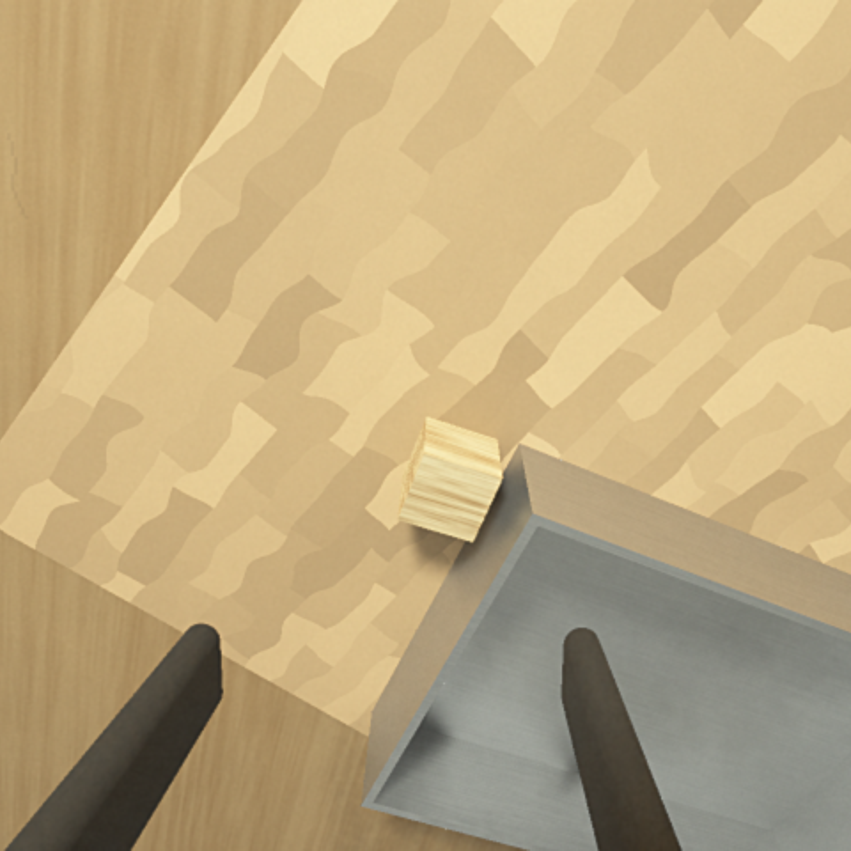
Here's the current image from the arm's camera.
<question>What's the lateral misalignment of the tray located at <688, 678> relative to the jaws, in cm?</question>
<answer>7.9 centimeters to the right.</answer>
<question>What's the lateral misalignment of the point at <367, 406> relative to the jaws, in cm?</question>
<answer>1.3 centimeters to the left.</answer>
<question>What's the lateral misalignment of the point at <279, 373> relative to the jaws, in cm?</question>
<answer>3.3 centimeters to the left.</answer>
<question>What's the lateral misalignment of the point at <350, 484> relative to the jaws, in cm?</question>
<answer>1.8 centimeters to the left.</answer>
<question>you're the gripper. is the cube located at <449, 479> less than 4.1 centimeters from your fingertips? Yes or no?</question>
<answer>No.</answer>
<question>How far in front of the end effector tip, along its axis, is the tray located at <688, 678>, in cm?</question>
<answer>Approximately 9.6 centimeters.</answer>
